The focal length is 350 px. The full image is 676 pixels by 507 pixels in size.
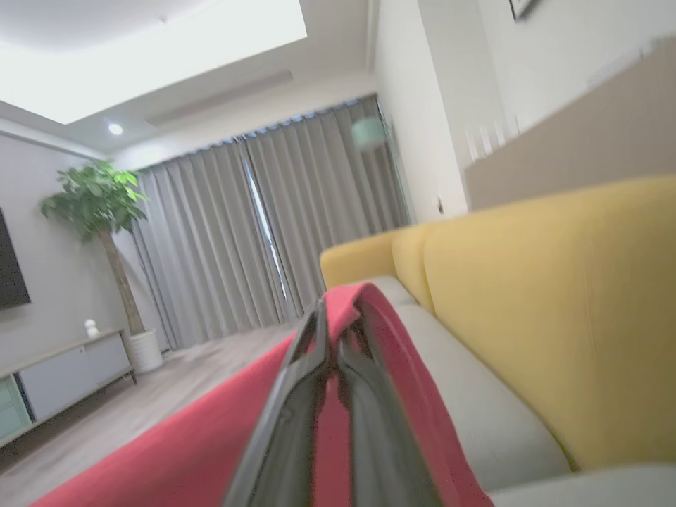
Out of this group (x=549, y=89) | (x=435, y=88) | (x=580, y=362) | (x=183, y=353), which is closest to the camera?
(x=580, y=362)

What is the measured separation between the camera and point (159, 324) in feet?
12.267

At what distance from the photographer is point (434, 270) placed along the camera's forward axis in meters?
1.350

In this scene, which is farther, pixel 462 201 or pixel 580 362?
pixel 462 201

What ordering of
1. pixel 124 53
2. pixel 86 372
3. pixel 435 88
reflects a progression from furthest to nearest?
1. pixel 124 53
2. pixel 86 372
3. pixel 435 88

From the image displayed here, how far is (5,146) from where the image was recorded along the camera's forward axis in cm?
259.5

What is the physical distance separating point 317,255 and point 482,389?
3047 millimetres

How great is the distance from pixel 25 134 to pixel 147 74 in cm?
110.2

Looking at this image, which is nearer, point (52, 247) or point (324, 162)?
point (52, 247)

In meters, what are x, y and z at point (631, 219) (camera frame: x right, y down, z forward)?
(0.384, -0.045, 0.458)

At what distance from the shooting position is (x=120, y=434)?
5.861ft

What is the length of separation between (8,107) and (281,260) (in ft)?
8.216

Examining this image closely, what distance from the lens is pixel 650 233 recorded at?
445mm

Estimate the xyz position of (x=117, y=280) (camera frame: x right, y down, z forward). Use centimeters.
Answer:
(-201.7, 24.7, 309.7)

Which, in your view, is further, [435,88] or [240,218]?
[240,218]

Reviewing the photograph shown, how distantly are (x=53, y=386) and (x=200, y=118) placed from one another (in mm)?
2782

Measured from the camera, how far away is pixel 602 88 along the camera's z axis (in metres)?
0.738

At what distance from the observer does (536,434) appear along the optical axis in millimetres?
539

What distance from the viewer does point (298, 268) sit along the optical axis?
3.691 metres

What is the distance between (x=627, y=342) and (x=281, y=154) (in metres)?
3.554

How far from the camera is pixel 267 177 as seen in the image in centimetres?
368.6

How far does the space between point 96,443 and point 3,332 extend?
1120mm

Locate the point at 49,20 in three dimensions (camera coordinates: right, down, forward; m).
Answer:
(-1.762, -1.428, 2.103)
